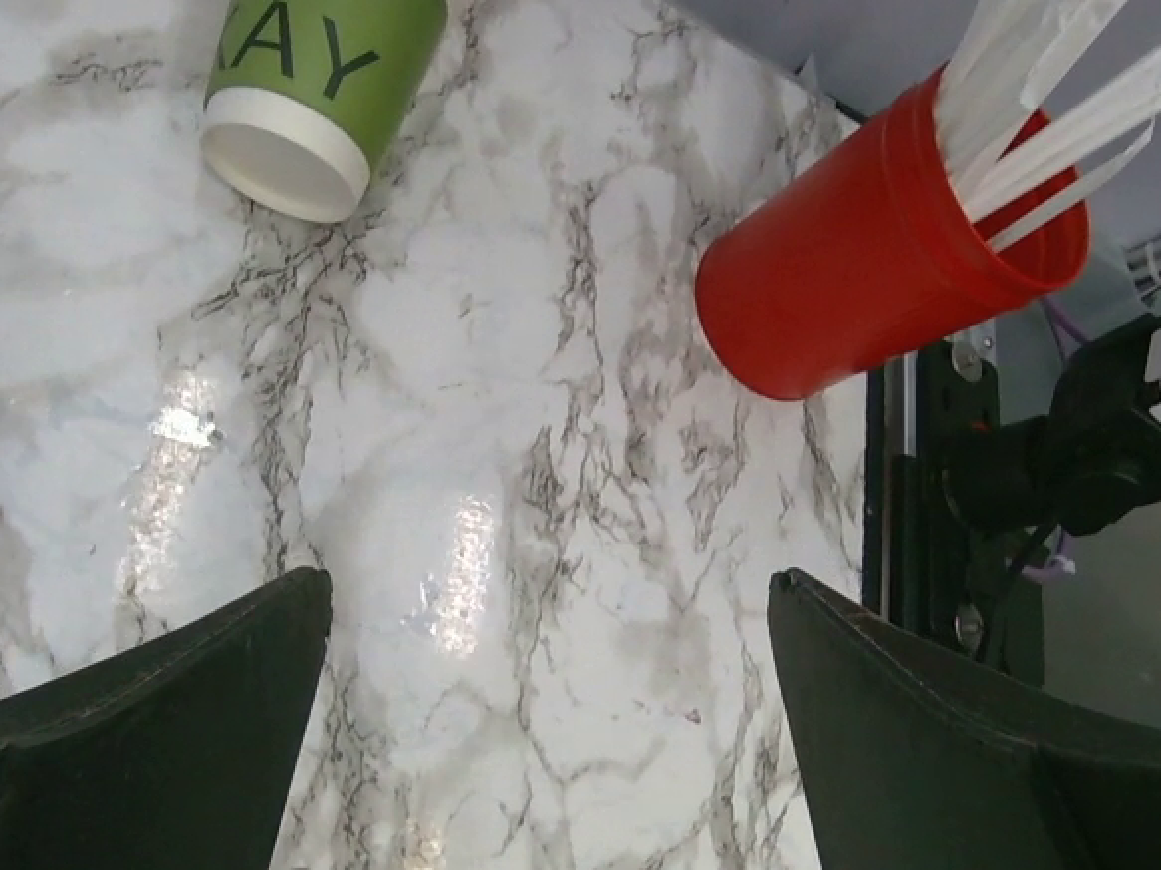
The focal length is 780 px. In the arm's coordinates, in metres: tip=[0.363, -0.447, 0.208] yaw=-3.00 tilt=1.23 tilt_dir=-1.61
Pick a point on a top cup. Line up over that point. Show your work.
Top cup: pixel (315, 78)
Spot straight below the gripper: (349, 661)
Gap right in the image ≈ -0.046 m
Gap up in the image ≈ 0.197 m
Image right, in the arm's axes = (cos(yaw), sin(yaw)) = (cos(-3.00), sin(-3.00)) = (-0.990, -0.141)
Image up, in the arm's axes = (-sin(yaw), cos(yaw)) = (0.141, -0.990)
Move = gap right * image right + gap up * image up = -0.046 * (-0.990, -0.141) + 0.197 * (0.141, -0.990) = (0.073, -0.189) m
Target = tip + move = (0.363, -0.447) + (0.073, -0.189) = (0.436, -0.636) m
Length of the move = sqrt(0.073^2 + (-0.189)^2) = 0.203 m
Already lined up (within 0.02 m)? 0.203 >= 0.02, so no
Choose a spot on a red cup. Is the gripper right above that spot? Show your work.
Red cup: pixel (859, 267)
Spot straight below the gripper: (349, 661)
Gap right in the image ≈ 0.183 m
Gap up in the image ≈ 0.169 m
Image right, in the arm's axes = (cos(yaw), sin(yaw)) = (cos(-3.00), sin(-3.00)) = (-0.990, -0.141)
Image up, in the arm's axes = (-sin(yaw), cos(yaw)) = (0.141, -0.990)
Move = gap right * image right + gap up * image up = 0.183 * (-0.990, -0.141) + 0.169 * (0.141, -0.990) = (-0.157, -0.193) m
Target = tip + move = (0.363, -0.447) + (-0.157, -0.193) = (0.206, -0.640) m
Length of the move = sqrt((-0.157)^2 + (-0.193)^2) = 0.249 m
Lined up (within 0.02 m)? 0.249 >= 0.02, so no
